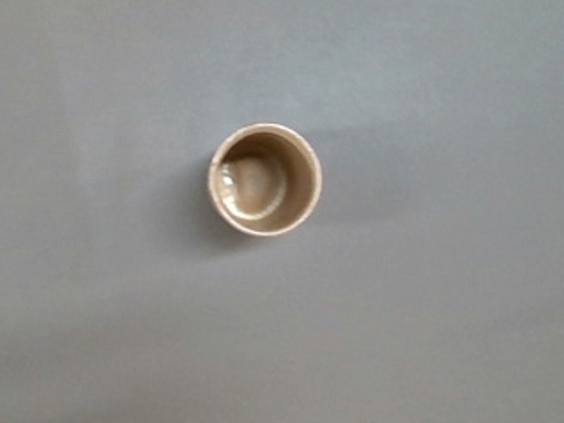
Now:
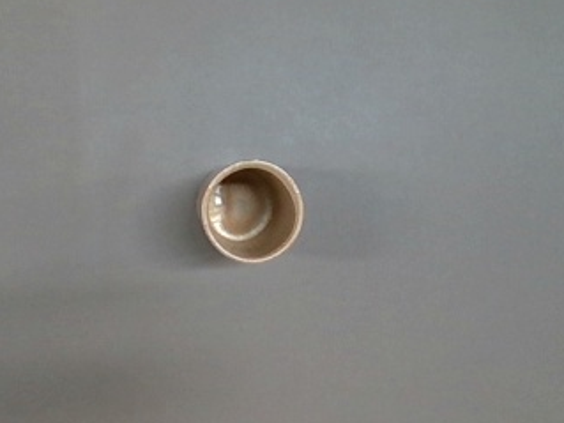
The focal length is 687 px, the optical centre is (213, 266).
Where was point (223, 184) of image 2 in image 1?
[230, 161]
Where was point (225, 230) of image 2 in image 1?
[241, 211]
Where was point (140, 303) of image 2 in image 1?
[164, 303]
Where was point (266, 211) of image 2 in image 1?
[280, 183]
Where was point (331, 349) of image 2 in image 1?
[375, 319]
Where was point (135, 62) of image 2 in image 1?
[115, 49]
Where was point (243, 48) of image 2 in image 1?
[227, 14]
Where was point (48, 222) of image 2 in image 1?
[53, 233]
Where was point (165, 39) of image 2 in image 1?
[143, 20]
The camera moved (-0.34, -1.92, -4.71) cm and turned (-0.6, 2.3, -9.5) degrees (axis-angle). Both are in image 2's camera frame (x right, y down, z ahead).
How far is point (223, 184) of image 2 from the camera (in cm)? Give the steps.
In image 1: (230, 161)
Lens distortion: small
Without the rotation = (230, 161) rotated by (0.6, -2.3, 9.5) degrees = (220, 156)
Parallax in y = 156 - 184 = -28 px
Pixels from centre = 156 - 266 = -110 px
Depth = (focal length * move down - pixels from centre * move ahead) / parallax = (687 * (-1.92) - (-110) * (-4.71)) / (-28) = (-1319.04 - 518.1) / (-28) = -1837.14 / (-28) = 65.6 cm
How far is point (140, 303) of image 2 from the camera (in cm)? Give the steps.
In image 1: (164, 303)
Lens distortion: small
Without the rotation = (164, 303) rotated by (0.6, -2.3, 9.5) degrees = (131, 285)
Parallax in y = 285 - 303 = -18 px
Pixels from centre = 285 - 266 = 19 px
Depth = (focal length * move down - pixels from centre * move ahead) / parallax = (687 * (-1.92) - 19 * (-4.71)) / (-18) = (-1319.04 - (-89.49)) / (-18) = -1229.55 / (-18) = 68.3 cm
